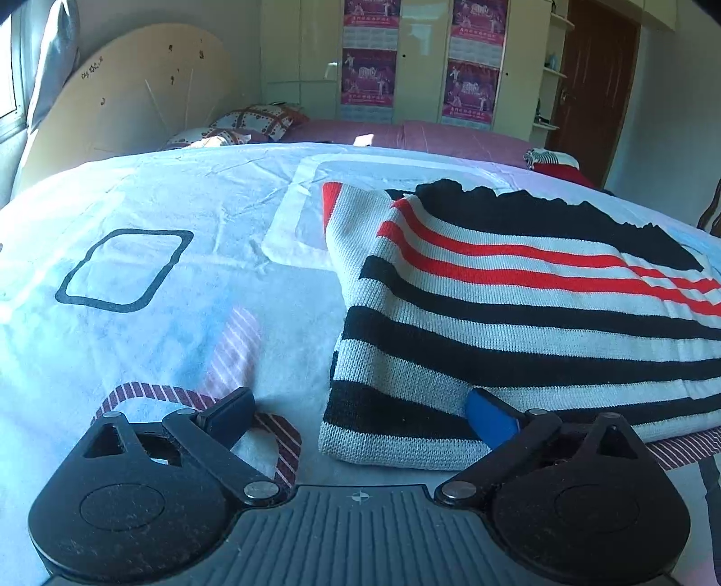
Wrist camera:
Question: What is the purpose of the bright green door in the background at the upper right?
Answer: The door is brown, not green; its purpose is not shown.

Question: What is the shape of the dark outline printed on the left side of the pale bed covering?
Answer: It is a four-sided outline with rounded corners.

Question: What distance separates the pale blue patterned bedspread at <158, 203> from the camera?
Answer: 0.318 meters

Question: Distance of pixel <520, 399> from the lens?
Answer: 0.148 meters

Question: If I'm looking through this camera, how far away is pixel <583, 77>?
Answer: 2.054 meters

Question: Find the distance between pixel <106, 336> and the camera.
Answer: 0.180 meters

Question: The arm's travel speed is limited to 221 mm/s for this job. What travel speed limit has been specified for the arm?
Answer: 221 mm/s

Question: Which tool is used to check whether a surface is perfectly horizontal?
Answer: A spirit level

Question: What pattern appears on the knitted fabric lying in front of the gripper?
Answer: Stripes

